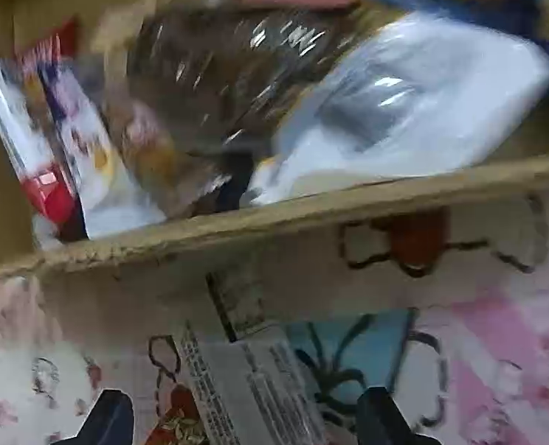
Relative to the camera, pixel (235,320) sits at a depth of 0.139 m.
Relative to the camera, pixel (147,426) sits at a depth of 0.158 m.
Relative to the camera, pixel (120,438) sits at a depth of 0.096 m.
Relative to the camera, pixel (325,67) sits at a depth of 0.106 m.
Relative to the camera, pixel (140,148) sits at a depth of 0.149 m.
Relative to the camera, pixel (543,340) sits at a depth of 0.116 m.
